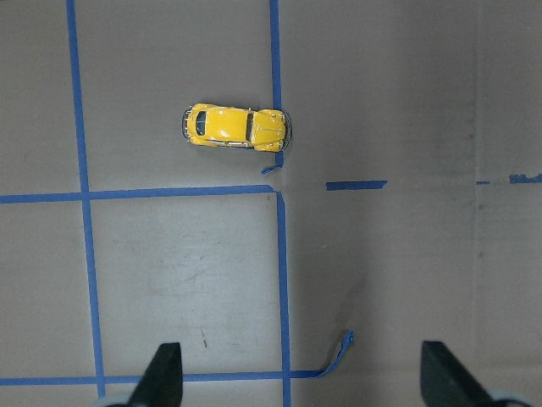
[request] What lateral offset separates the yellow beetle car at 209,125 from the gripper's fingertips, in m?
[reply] 0.083m left
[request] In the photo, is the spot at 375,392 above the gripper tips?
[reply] no
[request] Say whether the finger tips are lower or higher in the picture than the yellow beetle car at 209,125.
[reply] lower
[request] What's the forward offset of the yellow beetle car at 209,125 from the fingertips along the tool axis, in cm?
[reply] 28.9cm
